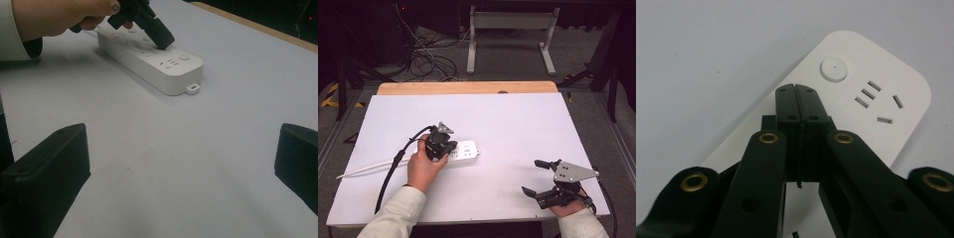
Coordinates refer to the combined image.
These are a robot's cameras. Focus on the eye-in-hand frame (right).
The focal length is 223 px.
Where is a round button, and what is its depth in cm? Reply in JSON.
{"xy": [834, 70], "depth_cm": 12.3}
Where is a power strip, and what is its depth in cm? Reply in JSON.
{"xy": [872, 119], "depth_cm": 11.4}
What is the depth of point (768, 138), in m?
0.076
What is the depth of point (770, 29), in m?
0.172
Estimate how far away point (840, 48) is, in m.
0.130
